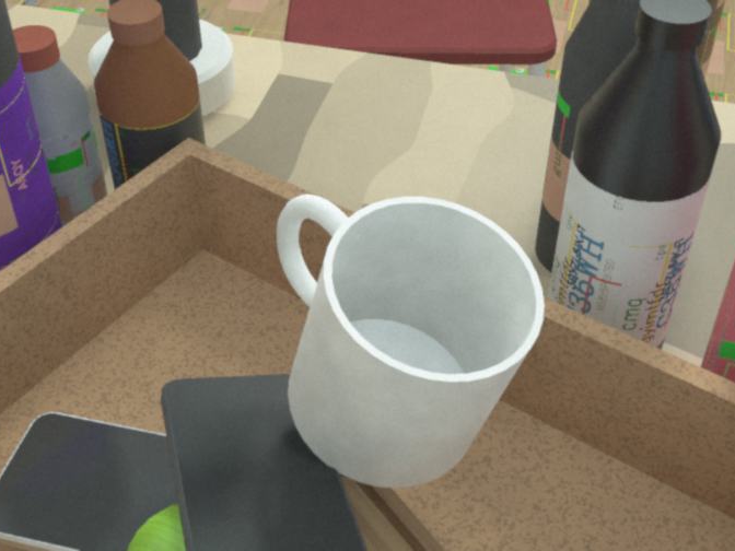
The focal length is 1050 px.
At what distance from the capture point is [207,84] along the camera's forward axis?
736mm

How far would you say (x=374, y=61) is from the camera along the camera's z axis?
0.809m

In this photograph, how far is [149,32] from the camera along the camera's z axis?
0.574 m

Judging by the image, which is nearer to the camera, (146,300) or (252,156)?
(146,300)

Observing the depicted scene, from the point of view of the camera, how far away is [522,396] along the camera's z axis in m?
0.544

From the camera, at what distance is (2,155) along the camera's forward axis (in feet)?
1.693

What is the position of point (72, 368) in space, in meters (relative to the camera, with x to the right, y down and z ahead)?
(-0.161, 0.051, 0.571)

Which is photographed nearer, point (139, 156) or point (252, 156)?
point (139, 156)

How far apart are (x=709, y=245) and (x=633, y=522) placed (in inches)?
8.63

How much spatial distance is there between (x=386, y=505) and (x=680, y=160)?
205mm

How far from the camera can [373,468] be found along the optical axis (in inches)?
17.32

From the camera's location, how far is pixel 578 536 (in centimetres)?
49.6

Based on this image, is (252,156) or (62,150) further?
(252,156)

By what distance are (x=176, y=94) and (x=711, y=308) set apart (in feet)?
1.081

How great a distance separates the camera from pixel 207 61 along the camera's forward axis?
29.26 inches

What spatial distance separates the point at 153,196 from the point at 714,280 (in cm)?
33.1

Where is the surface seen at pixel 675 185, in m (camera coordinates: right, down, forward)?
(0.140, -0.041, 0.485)
